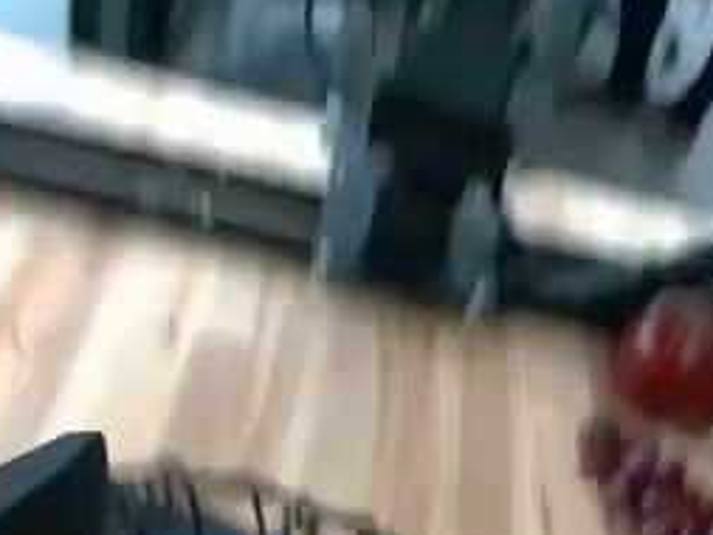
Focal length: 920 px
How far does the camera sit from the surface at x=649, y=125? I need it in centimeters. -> 274.6
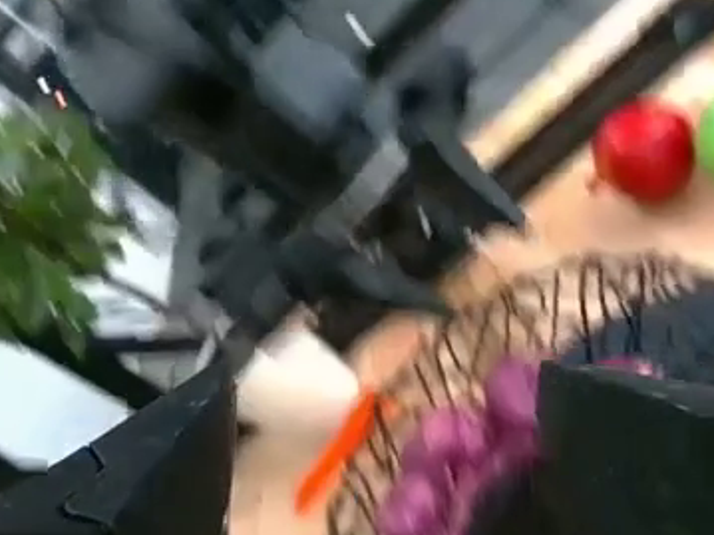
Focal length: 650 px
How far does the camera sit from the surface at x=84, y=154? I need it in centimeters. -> 52.3
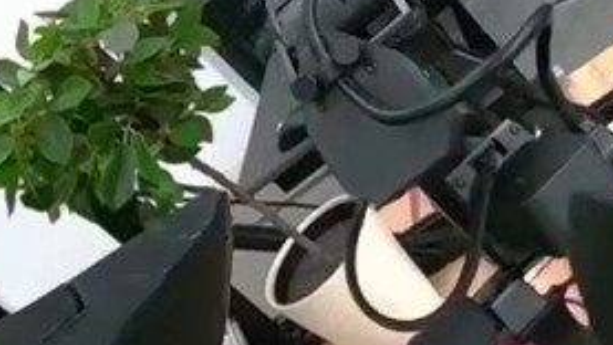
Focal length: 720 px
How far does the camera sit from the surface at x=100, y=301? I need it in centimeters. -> 7.1
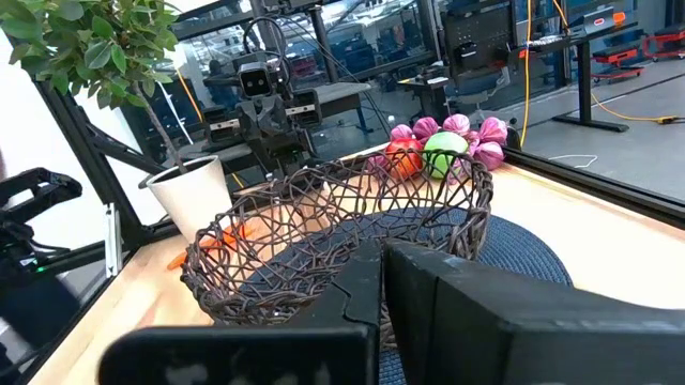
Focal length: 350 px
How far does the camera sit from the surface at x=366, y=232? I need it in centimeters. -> 49.6
